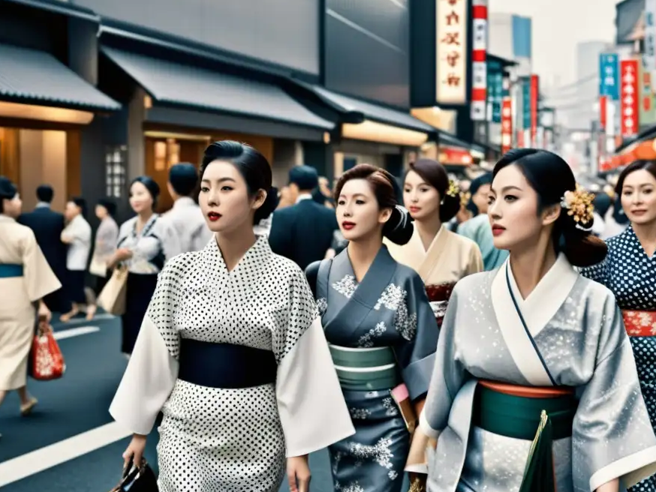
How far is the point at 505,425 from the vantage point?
288 cm

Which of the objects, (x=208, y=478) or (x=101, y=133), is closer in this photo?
(x=208, y=478)

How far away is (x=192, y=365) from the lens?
10.7ft

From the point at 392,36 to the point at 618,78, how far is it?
30.6m

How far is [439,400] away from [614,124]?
65.5 m

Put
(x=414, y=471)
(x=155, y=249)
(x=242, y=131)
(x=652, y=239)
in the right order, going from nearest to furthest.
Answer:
(x=414, y=471), (x=652, y=239), (x=155, y=249), (x=242, y=131)

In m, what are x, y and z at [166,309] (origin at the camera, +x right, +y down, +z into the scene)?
(-0.59, 0.23, 3.28)

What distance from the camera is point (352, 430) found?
3419 millimetres

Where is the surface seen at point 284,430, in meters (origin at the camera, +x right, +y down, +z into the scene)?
(-0.16, 0.68, 3.31)

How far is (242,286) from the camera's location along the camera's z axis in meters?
3.24

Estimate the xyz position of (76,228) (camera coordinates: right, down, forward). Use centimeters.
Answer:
(-339, -24, 1211)

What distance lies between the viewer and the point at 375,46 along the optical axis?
28090mm

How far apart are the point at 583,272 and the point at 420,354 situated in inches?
44.3

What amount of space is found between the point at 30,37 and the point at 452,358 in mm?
11292

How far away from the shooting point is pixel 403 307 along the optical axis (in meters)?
3.93

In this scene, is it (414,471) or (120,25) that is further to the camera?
(120,25)

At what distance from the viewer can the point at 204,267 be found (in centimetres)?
331

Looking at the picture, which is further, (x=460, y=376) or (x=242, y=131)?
(x=242, y=131)

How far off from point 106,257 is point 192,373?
30.0 feet

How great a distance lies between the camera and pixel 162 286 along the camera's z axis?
330 centimetres

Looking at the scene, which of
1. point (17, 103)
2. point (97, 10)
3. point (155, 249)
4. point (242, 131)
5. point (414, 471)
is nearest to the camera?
point (414, 471)

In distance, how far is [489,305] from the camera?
2937 mm

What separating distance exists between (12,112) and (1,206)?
5.57 meters
